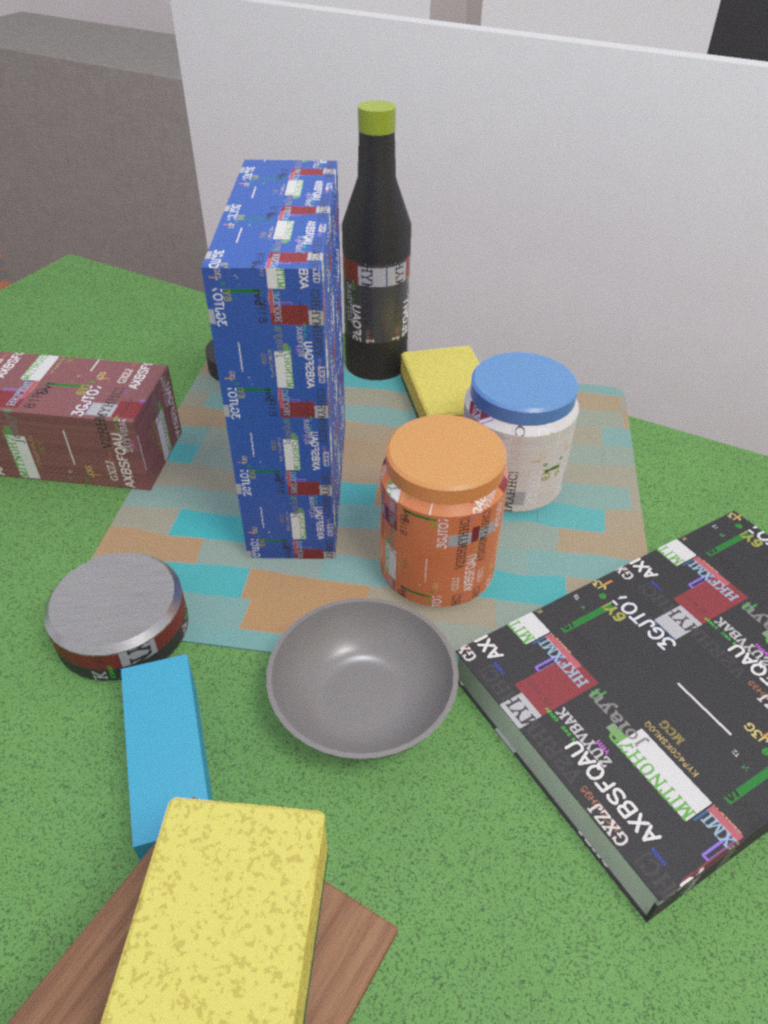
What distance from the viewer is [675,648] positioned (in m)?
0.48

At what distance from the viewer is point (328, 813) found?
1.397ft

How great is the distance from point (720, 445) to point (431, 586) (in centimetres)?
32.2

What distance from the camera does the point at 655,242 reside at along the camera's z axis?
852 mm

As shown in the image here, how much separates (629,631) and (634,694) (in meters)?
0.05

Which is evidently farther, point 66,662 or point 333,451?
point 333,451

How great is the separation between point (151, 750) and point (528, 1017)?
0.736 feet

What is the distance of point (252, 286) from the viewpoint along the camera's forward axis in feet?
1.37

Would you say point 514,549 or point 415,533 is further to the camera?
point 514,549

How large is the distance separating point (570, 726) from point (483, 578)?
122mm

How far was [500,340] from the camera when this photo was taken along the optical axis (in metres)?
1.02

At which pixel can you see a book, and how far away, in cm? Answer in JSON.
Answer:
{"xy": [645, 708], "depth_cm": 44.5}

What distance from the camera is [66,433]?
586 millimetres

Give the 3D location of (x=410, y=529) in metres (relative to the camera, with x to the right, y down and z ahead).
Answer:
(0.017, 0.011, 0.484)

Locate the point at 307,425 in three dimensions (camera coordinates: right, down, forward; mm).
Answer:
(-47, -54, 481)

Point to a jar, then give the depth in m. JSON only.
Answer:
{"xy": [527, 421], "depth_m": 0.541}

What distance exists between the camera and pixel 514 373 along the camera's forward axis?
1.862 feet

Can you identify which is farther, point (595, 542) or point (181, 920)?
point (595, 542)

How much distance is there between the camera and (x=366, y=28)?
0.86 meters
